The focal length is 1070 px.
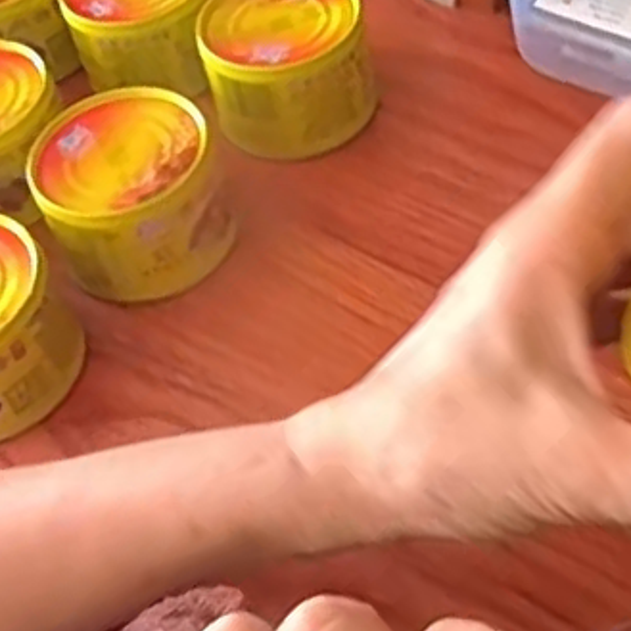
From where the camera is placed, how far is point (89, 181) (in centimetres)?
40.8

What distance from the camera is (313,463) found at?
263mm

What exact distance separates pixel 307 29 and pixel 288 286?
0.368ft

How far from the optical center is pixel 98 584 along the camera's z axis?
0.932ft

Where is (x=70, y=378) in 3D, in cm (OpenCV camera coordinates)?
(-9.0, 2.3, 39.8)

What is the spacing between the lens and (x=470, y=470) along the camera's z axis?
24.8 cm

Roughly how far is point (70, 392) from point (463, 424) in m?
0.20

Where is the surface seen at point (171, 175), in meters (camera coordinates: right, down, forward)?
(-0.054, -0.053, 0.397)

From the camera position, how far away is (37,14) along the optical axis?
0.49m

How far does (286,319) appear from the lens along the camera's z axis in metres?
0.41

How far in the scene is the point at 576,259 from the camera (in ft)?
0.84

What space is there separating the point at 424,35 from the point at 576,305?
303 mm

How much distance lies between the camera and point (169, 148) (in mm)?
408

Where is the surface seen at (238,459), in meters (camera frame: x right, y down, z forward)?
(-0.019, 0.036, 0.275)

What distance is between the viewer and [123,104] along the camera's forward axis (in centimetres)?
42.5

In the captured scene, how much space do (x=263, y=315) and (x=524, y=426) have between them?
18.2 cm
